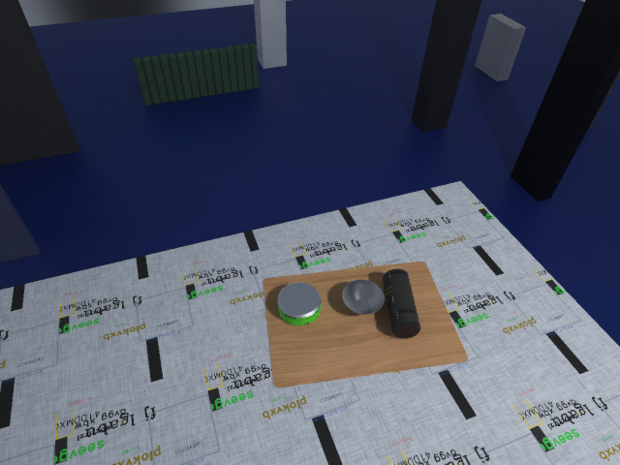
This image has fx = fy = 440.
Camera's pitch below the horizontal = 45°
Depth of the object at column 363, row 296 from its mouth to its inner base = 3 cm
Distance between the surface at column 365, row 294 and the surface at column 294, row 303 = 15 cm
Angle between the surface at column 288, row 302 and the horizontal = 0°
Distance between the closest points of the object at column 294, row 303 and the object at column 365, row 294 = 4 cm
